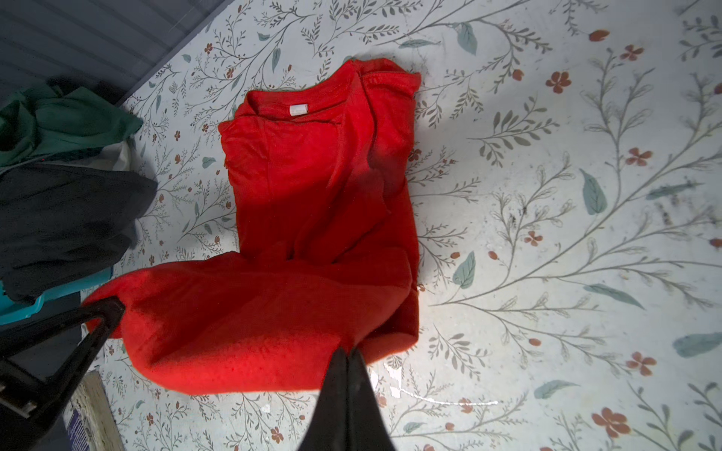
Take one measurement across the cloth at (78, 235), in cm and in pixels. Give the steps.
Physical size: about 17.1 cm
Opposite edges: (78, 167), (78, 278)
Size in pixels = 278 - 167 = 111 px
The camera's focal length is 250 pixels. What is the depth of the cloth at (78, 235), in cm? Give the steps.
Distance = focal length * physical size / size in pixels = 250 * 17.1 / 111 = 38.5 cm
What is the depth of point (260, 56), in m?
0.37
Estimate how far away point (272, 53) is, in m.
0.36
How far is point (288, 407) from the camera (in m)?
0.31
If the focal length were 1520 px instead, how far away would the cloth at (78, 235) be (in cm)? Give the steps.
Distance = focal length * physical size / size in pixels = 1520 * 17.1 / 111 = 234.2 cm
